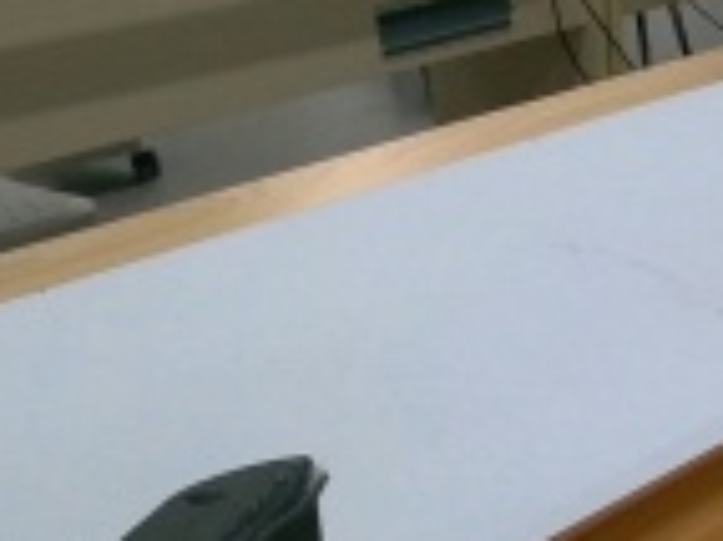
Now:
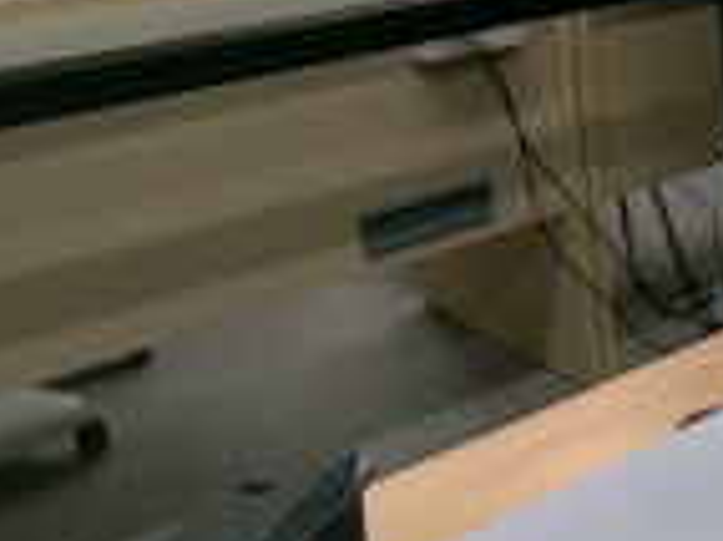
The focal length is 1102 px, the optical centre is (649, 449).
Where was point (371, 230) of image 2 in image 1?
[386, 27]
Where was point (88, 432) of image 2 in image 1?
hidden
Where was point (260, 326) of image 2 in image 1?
[269, 147]
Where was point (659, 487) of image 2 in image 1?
[697, 120]
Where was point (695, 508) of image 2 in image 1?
out of view
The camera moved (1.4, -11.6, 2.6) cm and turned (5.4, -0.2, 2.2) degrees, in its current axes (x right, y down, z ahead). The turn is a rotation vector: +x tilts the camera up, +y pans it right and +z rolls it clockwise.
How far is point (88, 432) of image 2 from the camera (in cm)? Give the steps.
Same point in image 1: hidden, so can't triangulate
Depth ≈ 175.8 cm
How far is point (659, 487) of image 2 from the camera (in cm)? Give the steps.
Same point in image 1: (697, 120)
Lens distortion: small
Corrected for the turn = (697, 120) rotated by (-5.4, 0.2, -2.2) degrees = (689, 229)
Parallax in y = 229 - 487 = -258 px
Pixels from centre = 229 - 449 = -220 px
Depth = (focal length * move down - pixels from centre * move ahead) / parallax = (1102 * (-11.6) - (-220) * 2.6) / (-258) = (-12783.2 - (-572)) / (-258) = -12211.2 / (-258) = 47.3 cm
